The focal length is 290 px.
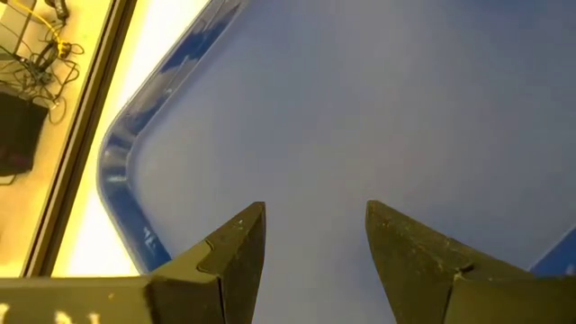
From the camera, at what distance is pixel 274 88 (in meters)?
0.257

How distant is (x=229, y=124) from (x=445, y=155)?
178 mm

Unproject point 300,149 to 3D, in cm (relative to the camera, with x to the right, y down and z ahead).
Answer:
(0.8, -1.1, 23.3)

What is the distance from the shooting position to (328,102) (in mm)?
234

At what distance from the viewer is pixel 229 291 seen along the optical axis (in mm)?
61

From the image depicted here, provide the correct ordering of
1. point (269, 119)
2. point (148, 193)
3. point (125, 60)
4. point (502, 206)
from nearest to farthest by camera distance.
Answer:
1. point (502, 206)
2. point (269, 119)
3. point (148, 193)
4. point (125, 60)

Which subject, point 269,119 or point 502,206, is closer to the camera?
point 502,206

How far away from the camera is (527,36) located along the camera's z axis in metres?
0.188

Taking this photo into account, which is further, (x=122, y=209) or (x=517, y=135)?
(x=122, y=209)

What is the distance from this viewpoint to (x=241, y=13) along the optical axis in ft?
0.965

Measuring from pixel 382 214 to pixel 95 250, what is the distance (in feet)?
1.048

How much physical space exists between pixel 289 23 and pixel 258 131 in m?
0.105

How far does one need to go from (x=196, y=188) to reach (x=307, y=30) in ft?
0.569

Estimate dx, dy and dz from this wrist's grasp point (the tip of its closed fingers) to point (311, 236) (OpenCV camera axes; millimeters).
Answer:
(6, 34, 105)

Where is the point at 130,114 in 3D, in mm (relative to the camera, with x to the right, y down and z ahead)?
(-173, -54, 315)

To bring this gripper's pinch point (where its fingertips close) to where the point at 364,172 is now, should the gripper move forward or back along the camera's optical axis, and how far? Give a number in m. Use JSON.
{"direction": "forward", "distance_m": 0.100}

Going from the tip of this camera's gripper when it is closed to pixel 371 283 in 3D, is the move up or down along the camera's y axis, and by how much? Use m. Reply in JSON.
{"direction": "down", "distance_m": 0.060}

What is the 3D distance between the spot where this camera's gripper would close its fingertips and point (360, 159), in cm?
11.3

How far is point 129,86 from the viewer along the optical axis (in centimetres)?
33.7

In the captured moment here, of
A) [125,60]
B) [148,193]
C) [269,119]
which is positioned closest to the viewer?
[269,119]

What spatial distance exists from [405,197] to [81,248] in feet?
1.077

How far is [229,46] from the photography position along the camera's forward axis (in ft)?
0.953

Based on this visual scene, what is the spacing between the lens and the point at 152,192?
287mm

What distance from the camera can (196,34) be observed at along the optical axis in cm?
30.4

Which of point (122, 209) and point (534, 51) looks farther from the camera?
point (122, 209)

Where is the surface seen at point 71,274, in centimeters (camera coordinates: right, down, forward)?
(-23.1, 11.6, 30.4)

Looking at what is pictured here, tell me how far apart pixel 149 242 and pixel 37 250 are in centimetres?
14.4
